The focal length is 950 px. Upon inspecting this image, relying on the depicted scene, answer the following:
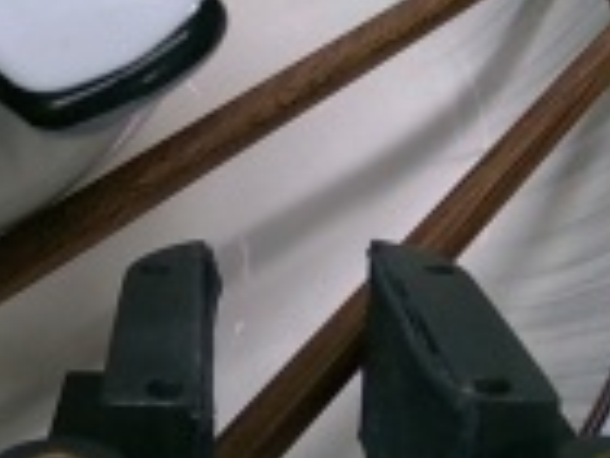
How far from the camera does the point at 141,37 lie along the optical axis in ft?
0.220

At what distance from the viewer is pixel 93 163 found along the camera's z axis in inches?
4.23

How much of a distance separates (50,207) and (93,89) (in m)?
0.037

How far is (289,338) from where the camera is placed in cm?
14.5

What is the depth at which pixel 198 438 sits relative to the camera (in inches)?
2.96

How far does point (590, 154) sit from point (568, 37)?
0.91 inches

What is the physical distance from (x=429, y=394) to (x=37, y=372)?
82mm

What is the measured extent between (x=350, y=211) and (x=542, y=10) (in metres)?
0.044

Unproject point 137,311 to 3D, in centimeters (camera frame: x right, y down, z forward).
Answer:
(-1.6, 0.8, 8.9)

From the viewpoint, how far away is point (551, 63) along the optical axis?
15.5cm

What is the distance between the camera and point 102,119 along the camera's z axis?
0.214ft

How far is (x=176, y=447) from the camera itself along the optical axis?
75mm

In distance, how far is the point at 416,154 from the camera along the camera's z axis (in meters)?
0.162

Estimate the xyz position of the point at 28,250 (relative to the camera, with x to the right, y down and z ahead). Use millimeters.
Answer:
(-28, 2, 93)

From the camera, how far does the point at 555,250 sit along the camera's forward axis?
13.6 centimetres

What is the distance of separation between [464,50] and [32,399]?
3.63 inches

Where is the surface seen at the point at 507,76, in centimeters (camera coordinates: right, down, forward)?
(3.2, -2.5, 16.0)
